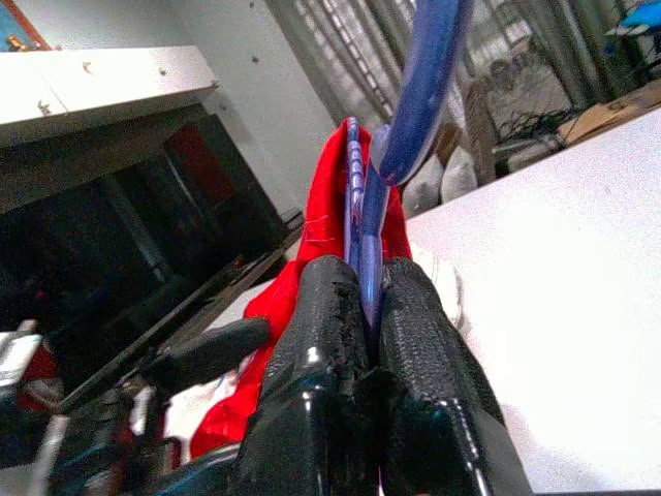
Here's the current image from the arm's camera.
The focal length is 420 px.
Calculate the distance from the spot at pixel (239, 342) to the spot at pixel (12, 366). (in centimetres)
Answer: ~9.4 centimetres
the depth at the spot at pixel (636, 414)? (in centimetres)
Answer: ~24.9 centimetres
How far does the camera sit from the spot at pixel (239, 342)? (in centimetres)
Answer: ~21.7 centimetres
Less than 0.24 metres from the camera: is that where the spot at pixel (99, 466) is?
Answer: yes
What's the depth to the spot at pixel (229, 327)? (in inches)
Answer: ~8.7 inches
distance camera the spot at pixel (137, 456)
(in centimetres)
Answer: ~18.3 centimetres
